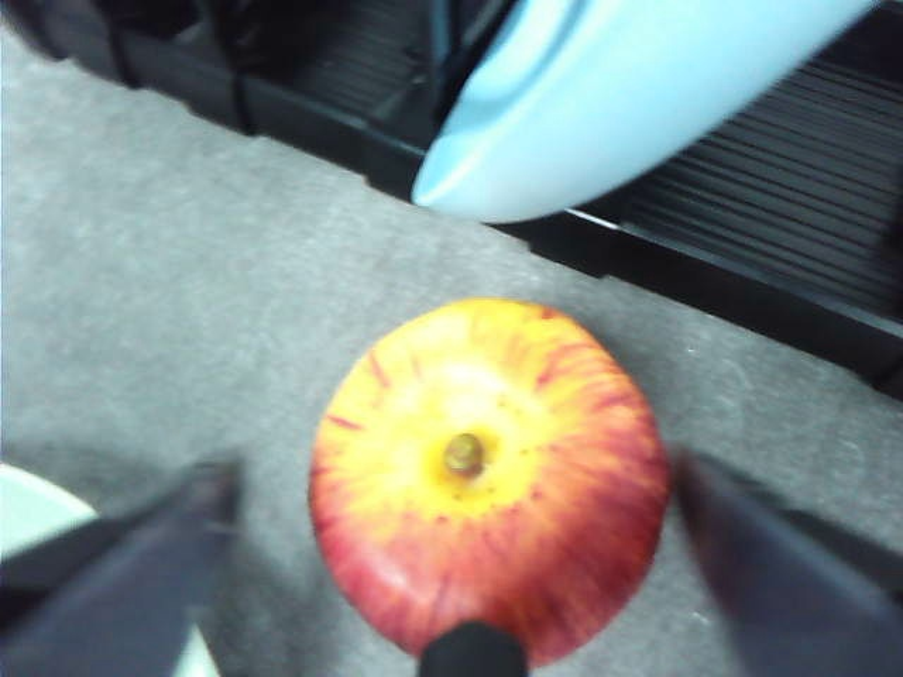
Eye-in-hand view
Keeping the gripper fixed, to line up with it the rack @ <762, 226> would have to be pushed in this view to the left.
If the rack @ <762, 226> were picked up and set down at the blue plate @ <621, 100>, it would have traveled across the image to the left.
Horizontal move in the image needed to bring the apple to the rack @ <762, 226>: right.
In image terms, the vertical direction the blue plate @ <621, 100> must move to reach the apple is down.
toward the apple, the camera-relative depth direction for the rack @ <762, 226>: closer
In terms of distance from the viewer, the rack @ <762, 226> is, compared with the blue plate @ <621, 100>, farther.
